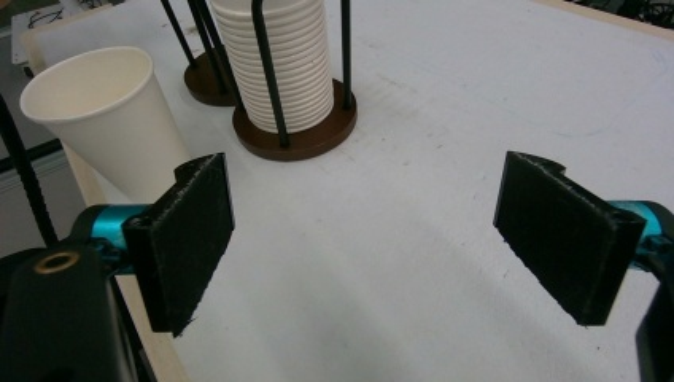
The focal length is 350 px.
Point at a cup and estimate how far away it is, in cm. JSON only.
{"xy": [102, 120], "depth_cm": 18.5}
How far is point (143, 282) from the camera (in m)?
0.069
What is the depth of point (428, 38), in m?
0.377
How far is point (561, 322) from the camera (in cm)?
17.9
